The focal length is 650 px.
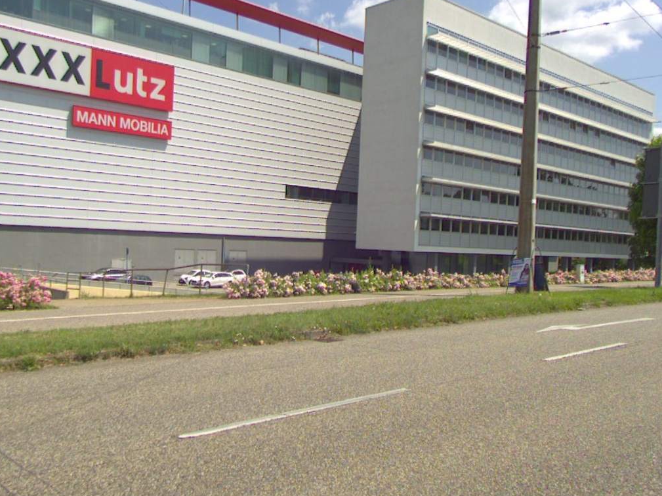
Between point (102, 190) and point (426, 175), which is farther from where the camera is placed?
point (426, 175)

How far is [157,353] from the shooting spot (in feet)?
28.7

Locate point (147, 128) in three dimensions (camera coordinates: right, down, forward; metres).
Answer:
(-17.70, -11.17, 61.12)

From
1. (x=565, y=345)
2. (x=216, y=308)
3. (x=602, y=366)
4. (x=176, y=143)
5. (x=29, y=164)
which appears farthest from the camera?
(x=176, y=143)

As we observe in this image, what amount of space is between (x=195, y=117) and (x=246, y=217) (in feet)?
39.0

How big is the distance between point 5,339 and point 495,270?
21684 mm

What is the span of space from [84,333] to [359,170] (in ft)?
203

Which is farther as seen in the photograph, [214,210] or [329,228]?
[329,228]

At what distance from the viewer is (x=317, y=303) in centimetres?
1517

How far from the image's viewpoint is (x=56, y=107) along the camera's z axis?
55.0m

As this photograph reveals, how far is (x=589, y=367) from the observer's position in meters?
8.84

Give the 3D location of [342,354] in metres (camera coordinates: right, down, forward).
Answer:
(0.14, 1.45, 9.34)

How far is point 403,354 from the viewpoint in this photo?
9446 millimetres

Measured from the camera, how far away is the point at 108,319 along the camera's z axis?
10.9 meters

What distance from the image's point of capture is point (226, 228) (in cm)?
6891

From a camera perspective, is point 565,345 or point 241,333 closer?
point 241,333

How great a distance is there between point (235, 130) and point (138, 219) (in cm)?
1497

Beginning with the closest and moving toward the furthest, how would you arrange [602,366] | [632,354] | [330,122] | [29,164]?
[602,366], [632,354], [29,164], [330,122]

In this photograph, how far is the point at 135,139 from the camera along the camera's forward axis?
60.7 metres

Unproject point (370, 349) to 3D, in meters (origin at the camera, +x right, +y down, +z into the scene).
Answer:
(0.56, 1.45, 9.77)

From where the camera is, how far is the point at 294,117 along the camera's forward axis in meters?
75.6

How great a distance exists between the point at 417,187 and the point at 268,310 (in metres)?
53.0

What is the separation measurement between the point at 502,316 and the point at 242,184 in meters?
57.3
